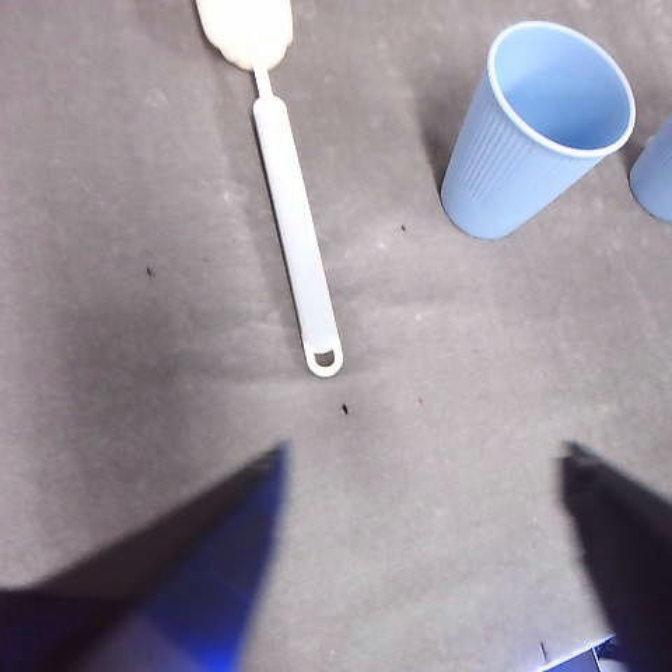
<question>If the robot grabbed at the view's centre and missed the blue ribbed cup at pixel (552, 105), on which side of the blue ribbed cup did that attempt land, left or right?</question>
<answer>Left.</answer>
<question>Suppose the arm on whichever side of the frame is closer handles the blue ribbed cup. Is that the left-side arm?</question>
<answer>No.</answer>
